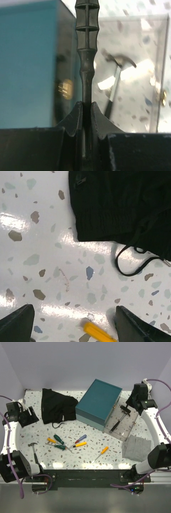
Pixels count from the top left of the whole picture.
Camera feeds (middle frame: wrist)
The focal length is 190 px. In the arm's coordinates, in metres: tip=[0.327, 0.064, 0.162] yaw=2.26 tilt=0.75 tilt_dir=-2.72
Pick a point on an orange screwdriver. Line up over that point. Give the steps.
Orange screwdriver: at (100, 334)
Where the gripper would land: (54, 280)
Gap right in the image ≈ 0.071 m
Gap up in the image ≈ -0.090 m
Image right, in the arm's axes = (cos(yaw), sin(yaw)) = (cos(2.26), sin(2.26)) = (-0.636, 0.772)
Image up, in the arm's axes = (-sin(yaw), cos(yaw)) = (-0.772, -0.636)
Move = gap right × image right + gap up × image up = 0.071 × (-0.636, 0.772) + (-0.090) × (-0.772, -0.636) = (0.024, 0.112) m
Goal = tip + move = (0.327, 0.064) + (0.024, 0.112) = (0.351, 0.176) m
Distance to move = √(0.024² + 0.112²) = 0.115 m
Lined up already (within 0.02 m)? 0.115 ≥ 0.02, so no
